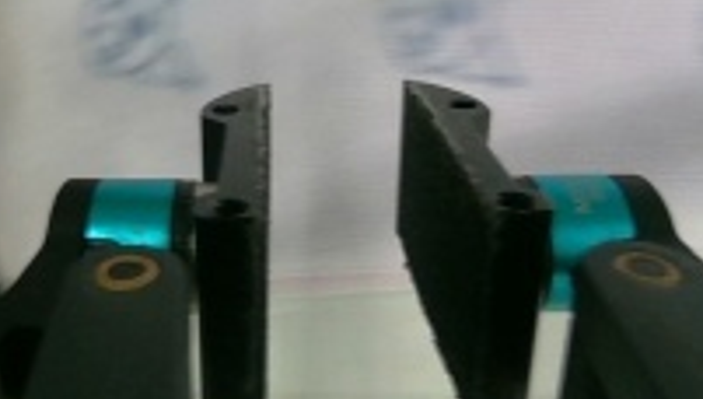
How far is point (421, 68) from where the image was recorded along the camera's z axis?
0.487ft

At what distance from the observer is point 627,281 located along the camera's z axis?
0.245 feet

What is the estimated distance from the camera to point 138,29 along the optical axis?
0.145m

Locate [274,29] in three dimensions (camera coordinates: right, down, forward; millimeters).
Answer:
(-15, -33, 146)

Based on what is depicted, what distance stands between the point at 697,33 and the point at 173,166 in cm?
10.4

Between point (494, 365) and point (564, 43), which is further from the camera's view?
point (564, 43)

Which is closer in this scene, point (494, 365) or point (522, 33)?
point (494, 365)

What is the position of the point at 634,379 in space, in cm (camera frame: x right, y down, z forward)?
(2.3, 1.4, 6.7)

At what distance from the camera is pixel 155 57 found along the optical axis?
146 millimetres

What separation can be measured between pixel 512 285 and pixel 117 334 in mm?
40

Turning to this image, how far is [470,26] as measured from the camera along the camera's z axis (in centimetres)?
14.8

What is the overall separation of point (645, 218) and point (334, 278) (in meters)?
0.074

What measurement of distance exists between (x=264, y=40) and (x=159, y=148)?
0.030 metres

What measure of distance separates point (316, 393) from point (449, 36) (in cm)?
7.4

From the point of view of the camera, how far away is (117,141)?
0.147m

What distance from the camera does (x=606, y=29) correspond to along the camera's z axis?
14.9 centimetres

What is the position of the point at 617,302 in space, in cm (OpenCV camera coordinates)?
(2.3, 0.9, 7.2)

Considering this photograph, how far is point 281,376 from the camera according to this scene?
15.2 centimetres

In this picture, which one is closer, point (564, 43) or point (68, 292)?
point (68, 292)

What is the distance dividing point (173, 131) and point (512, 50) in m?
0.068

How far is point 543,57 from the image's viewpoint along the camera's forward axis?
0.149 meters
